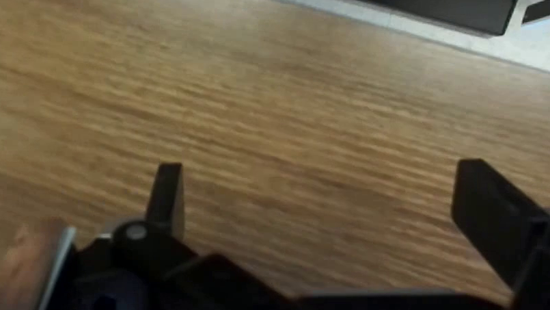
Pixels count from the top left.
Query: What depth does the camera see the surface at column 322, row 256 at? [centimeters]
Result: 22.5
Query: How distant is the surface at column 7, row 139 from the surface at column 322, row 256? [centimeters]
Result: 15.1
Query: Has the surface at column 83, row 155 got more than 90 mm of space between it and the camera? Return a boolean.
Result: true
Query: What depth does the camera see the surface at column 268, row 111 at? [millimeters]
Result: 218
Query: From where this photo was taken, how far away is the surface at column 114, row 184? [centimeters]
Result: 22.1
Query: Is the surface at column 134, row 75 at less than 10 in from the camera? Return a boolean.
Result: true
